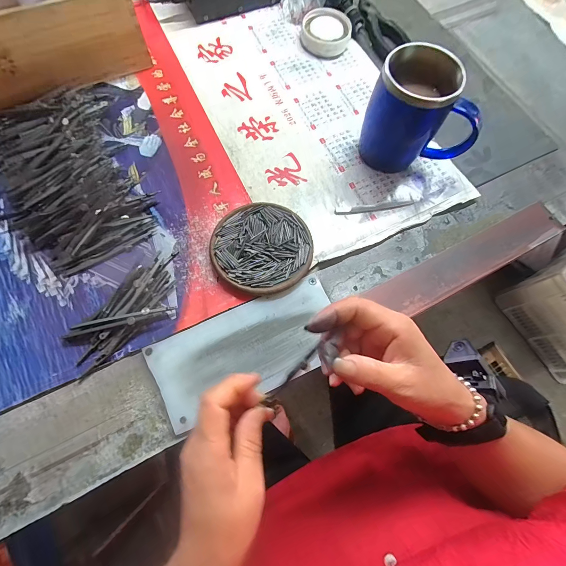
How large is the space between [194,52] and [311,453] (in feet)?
3.081

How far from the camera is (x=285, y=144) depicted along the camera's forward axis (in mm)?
419

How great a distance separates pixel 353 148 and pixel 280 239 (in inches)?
7.08

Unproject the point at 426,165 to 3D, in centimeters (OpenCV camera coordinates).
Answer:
(19.6, -16.1, 41.5)

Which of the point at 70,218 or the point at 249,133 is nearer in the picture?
the point at 70,218

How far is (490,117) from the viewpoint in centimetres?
45.4

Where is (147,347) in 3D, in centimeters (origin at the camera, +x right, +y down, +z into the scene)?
(-14.0, 6.7, 31.3)

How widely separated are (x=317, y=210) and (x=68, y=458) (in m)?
0.368

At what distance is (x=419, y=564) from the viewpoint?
9.45 inches

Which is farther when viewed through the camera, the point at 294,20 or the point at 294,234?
the point at 294,20

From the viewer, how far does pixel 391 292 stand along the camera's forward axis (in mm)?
350

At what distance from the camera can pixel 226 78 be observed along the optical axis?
0.452 metres

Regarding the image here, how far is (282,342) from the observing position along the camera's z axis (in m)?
0.321

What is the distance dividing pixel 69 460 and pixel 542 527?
399mm

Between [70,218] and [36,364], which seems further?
[70,218]

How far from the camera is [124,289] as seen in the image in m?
0.324

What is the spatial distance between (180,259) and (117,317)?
0.300 ft

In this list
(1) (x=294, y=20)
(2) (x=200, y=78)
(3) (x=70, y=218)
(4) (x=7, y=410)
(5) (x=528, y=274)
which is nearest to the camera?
(4) (x=7, y=410)

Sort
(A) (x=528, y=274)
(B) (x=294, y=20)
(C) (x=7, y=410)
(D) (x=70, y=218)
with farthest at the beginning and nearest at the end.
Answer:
(A) (x=528, y=274)
(B) (x=294, y=20)
(D) (x=70, y=218)
(C) (x=7, y=410)

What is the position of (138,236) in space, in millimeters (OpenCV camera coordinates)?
(-170, -54, 356)

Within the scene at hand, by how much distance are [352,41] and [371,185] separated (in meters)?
0.269

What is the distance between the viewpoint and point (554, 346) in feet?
3.040

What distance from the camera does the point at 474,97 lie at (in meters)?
0.477
